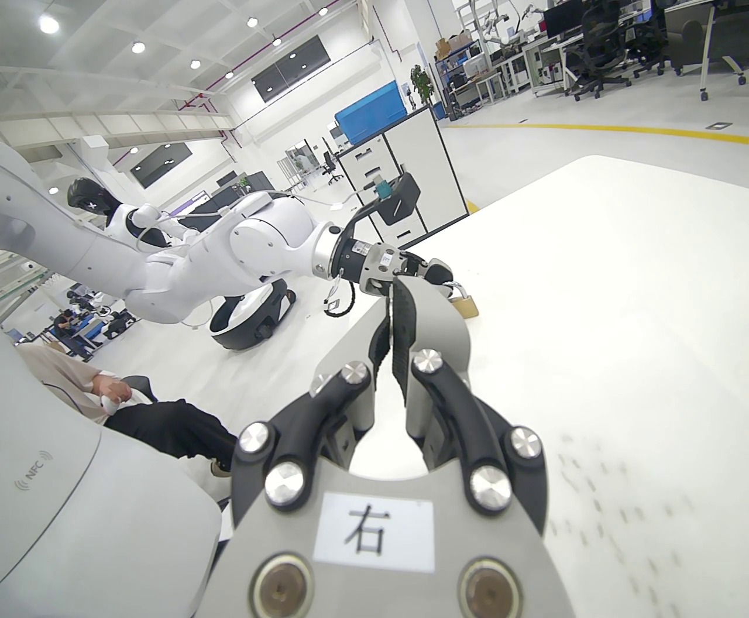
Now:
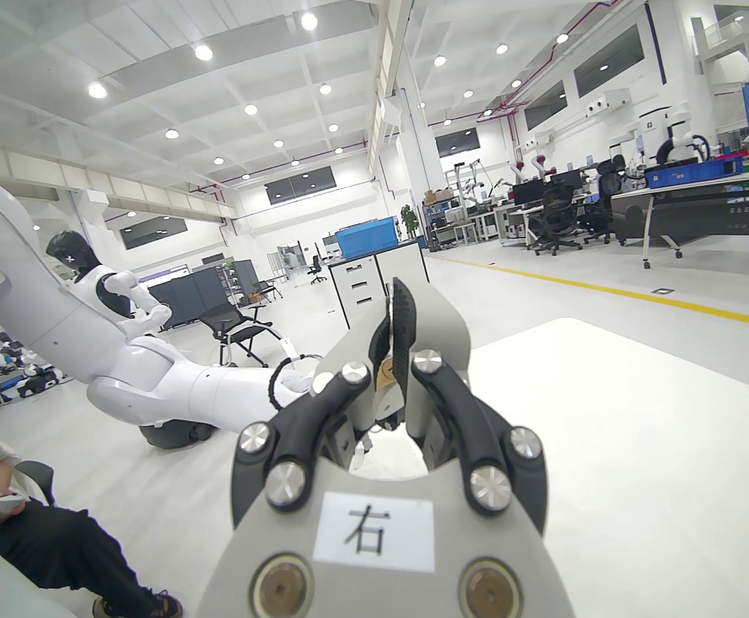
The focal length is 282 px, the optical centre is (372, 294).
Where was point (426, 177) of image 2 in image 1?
[436, 21]
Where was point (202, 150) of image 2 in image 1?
[175, 56]
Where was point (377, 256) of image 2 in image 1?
[385, 134]
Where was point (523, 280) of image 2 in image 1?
[560, 133]
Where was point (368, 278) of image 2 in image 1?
[381, 162]
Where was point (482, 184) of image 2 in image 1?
[506, 16]
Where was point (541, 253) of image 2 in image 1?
[582, 97]
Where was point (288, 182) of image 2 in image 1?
[276, 69]
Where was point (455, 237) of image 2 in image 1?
[479, 97]
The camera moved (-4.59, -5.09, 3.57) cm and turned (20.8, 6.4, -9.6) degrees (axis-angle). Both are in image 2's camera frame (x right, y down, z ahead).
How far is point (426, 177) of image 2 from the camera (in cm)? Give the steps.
Same point in image 1: (436, 21)
Lens distortion: too large to triangulate
Estimated depth ≈ 523.8 cm
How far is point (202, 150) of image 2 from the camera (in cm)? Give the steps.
Same point in image 1: (175, 56)
Lens distortion: too large to triangulate
Estimated depth ≈ 529.5 cm
